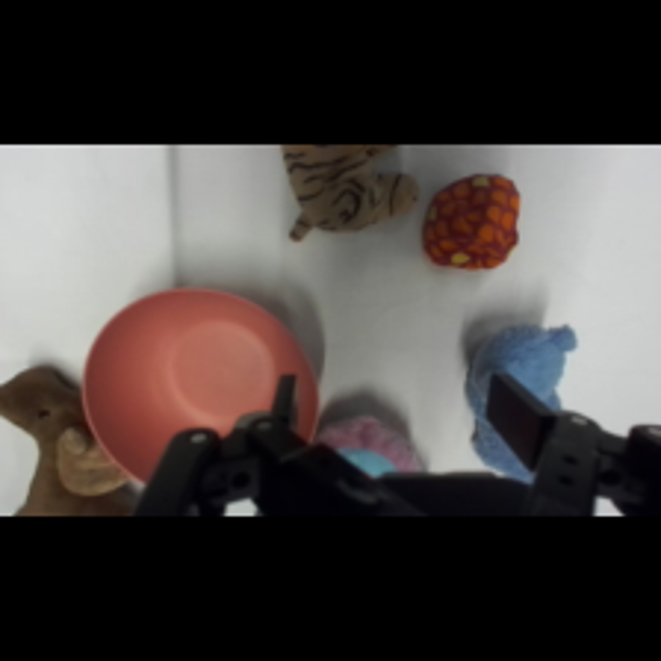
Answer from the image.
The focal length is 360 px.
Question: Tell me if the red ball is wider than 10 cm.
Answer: No

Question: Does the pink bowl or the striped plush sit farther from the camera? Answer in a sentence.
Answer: My answer is the pink bowl.

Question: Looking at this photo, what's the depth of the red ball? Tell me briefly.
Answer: About 24.2 cm.

